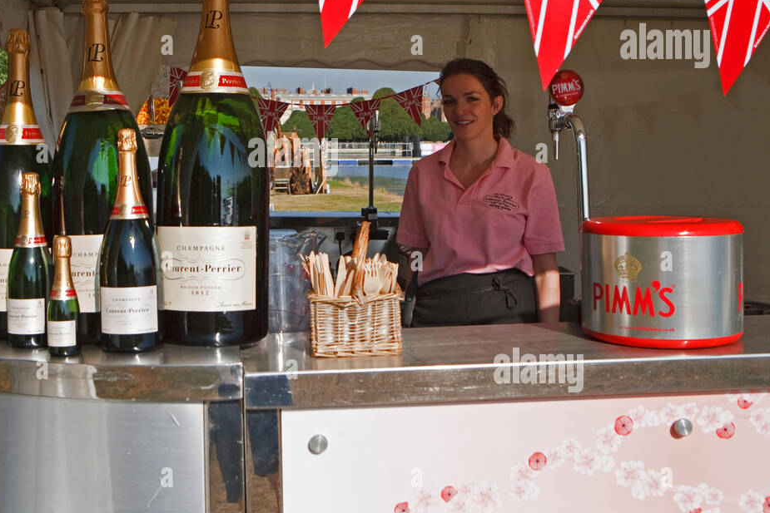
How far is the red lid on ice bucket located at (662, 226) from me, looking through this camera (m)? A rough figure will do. 2.1
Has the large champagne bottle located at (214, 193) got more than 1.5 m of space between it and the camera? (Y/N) Y.
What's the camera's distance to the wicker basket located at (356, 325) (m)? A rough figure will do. 2.1
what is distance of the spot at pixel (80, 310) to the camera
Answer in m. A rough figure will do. 2.1
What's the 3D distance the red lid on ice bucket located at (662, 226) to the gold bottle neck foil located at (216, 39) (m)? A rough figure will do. 0.9
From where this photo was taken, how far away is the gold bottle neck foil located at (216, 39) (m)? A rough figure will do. 2.1
